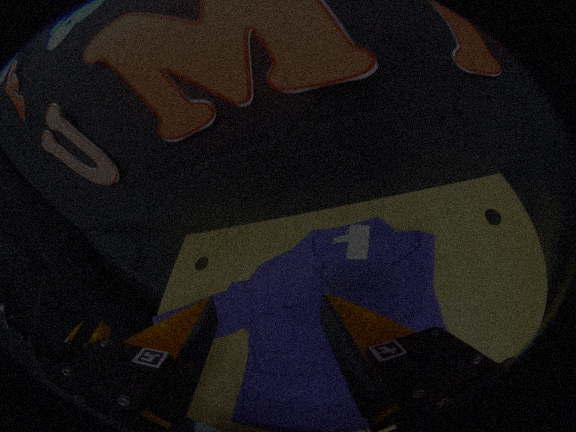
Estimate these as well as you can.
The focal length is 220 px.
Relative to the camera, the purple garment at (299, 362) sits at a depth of 32 cm.
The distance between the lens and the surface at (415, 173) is 45 cm.
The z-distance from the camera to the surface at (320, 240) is 54 cm.
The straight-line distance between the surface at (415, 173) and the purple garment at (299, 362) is 52 cm.
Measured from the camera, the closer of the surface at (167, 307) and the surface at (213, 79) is the surface at (213, 79).
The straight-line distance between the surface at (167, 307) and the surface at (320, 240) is 53 cm.
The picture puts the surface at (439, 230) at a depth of 43 cm.
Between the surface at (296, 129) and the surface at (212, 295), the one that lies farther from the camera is the surface at (212, 295).
